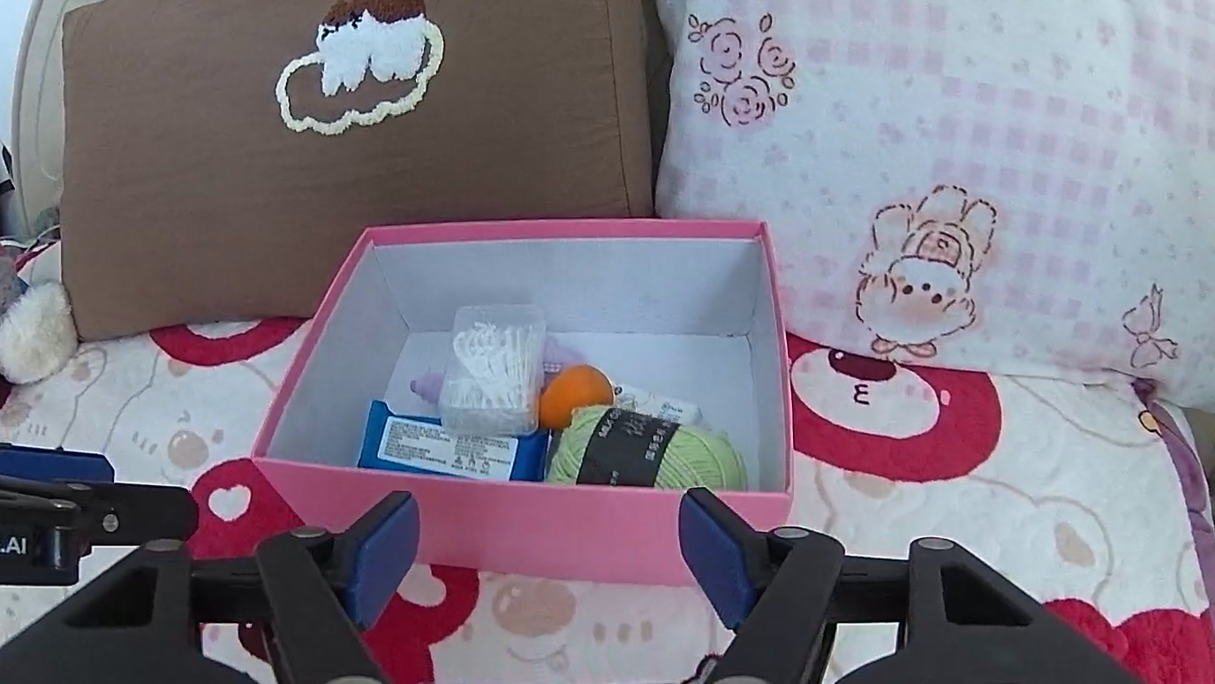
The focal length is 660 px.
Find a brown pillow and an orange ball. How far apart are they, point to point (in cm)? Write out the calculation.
Brown pillow: at (349, 96), depth ≈ 42.1 cm
Orange ball: at (574, 393), depth ≈ 38.7 cm
Gap in the image plane ≈ 25.5 cm
Depth gap = 42.1 - 38.7 = 3.4 cm
Distance = sqrt(gap in the image plane^2 + depth gap^2) = sqrt(25.5^2 + 3.4^2) = 25.7 cm
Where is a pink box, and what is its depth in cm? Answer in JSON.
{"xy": [464, 522], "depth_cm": 32.5}
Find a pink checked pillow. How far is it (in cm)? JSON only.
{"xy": [949, 125], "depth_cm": 32.8}
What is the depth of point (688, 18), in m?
0.362
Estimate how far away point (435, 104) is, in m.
0.405
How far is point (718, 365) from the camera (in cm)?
44.6
